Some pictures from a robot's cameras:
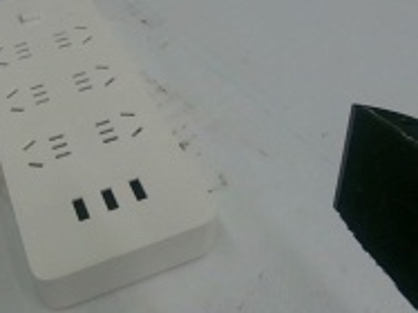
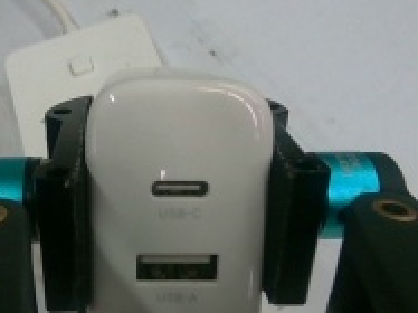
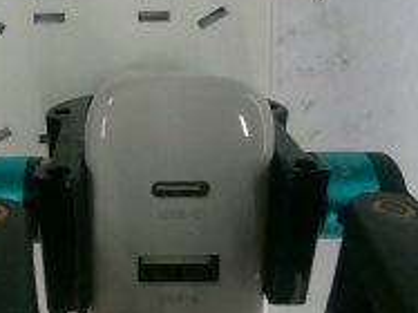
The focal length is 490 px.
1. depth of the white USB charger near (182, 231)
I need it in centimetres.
9
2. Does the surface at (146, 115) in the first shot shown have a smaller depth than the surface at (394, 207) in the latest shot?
No.
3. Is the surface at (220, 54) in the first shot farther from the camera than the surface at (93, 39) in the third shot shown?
Yes.
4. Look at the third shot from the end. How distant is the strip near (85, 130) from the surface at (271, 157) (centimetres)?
10
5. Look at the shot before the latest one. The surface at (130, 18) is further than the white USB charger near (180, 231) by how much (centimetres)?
19
